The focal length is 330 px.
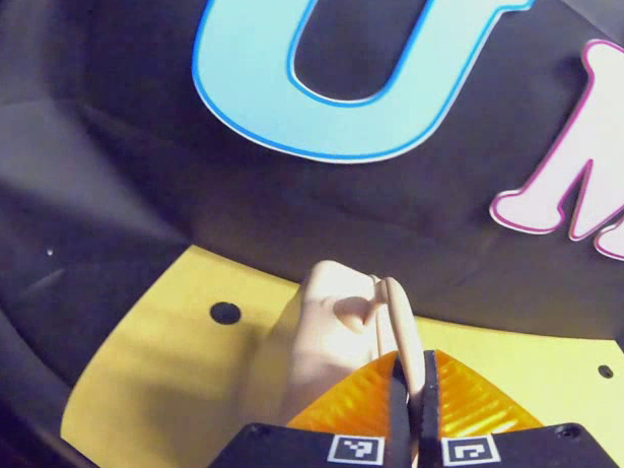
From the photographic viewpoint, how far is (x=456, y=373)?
0.342 ft

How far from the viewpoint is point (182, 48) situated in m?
0.34

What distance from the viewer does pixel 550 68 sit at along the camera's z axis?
262mm

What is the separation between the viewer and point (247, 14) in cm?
29.3

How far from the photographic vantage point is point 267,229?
0.54 metres

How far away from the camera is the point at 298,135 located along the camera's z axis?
1.255 feet

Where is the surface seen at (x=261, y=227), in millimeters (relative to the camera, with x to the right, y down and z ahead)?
(-86, -10, 545)

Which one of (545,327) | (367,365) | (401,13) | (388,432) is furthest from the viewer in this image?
(545,327)

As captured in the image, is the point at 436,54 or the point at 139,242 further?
the point at 139,242

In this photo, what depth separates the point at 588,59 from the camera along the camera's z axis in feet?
0.76

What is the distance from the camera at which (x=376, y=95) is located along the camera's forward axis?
1.087 ft

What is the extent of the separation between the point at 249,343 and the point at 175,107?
0.43 metres

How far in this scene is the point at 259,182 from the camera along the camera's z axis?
18.40 inches

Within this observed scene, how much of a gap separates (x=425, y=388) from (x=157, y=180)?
1.753 feet

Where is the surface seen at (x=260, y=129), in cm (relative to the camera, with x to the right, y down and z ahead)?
(-7.2, -14.4, 38.9)

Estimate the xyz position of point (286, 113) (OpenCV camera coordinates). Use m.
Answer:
(-0.038, -0.160, 0.366)

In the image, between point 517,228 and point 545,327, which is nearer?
point 517,228

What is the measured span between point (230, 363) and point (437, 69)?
55.6 centimetres

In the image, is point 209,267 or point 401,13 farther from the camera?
point 209,267

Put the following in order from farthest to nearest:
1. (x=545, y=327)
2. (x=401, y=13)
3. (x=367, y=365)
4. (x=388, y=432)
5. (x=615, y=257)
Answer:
(x=545, y=327), (x=615, y=257), (x=401, y=13), (x=367, y=365), (x=388, y=432)

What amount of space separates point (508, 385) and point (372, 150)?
0.58 m

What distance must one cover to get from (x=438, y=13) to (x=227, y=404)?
2.086ft

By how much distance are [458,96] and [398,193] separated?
16.8cm
